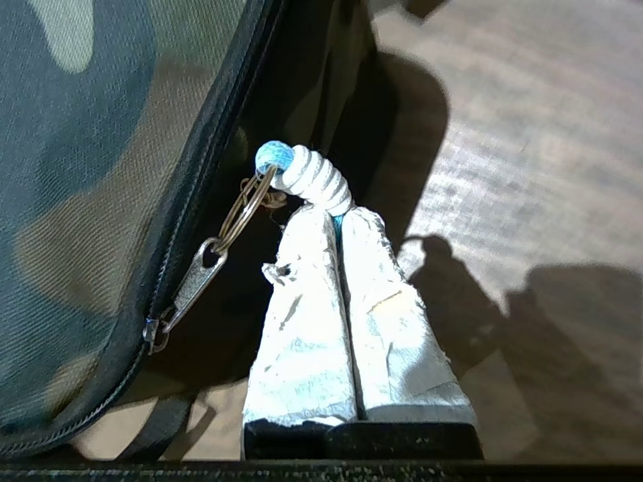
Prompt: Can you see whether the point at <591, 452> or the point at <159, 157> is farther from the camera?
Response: point at <591, 452>

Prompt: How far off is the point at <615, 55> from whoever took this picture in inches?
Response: 8.8

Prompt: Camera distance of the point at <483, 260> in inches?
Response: 9.5

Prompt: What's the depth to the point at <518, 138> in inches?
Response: 9.4

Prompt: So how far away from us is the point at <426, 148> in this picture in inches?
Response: 10.0

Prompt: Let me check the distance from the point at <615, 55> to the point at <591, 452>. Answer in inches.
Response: 7.9

